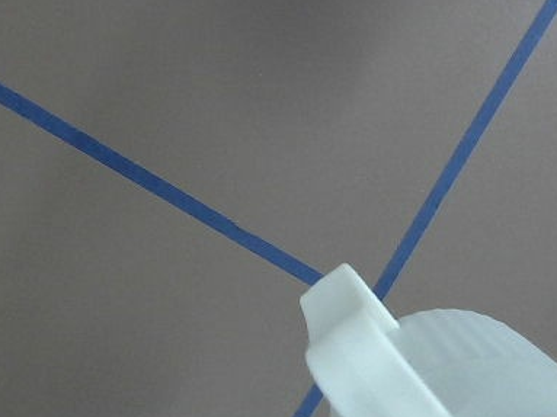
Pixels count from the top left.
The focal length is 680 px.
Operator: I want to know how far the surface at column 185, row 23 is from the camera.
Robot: 39.6 cm
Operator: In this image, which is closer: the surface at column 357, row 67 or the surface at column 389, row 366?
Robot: the surface at column 389, row 366
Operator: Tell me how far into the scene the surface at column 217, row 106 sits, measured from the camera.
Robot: 40.3 cm
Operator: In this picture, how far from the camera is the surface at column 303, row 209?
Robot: 41.5 cm
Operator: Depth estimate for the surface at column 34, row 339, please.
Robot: 40.6 cm
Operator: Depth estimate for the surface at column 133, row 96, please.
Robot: 39.7 cm
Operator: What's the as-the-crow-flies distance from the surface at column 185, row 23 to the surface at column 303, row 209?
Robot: 13.0 cm
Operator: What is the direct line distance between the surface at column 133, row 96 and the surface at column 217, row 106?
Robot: 4.9 cm
